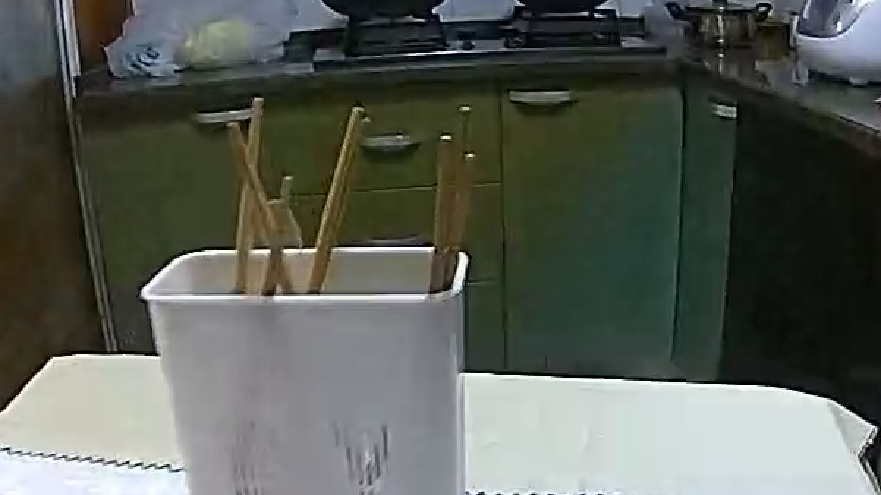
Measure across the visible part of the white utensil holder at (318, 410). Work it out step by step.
Real span ≈ 13.5 cm
Opposite edges: (174, 409), (461, 415)
Span in pixels = √((461 - 174)² + (415 - 409)²) = 287 px
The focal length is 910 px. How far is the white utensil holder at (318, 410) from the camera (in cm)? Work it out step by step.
Distance from the camera = focal length · real span / span in pixels = 910 · 13.5 / 287 = 42.8 cm
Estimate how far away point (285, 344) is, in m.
0.392
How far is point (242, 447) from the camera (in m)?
0.420
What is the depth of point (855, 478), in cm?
48.4
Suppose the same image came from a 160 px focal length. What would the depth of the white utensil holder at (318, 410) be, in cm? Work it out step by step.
Distance from the camera = focal length · real span / span in pixels = 160 · 13.5 / 287 = 7.5 cm
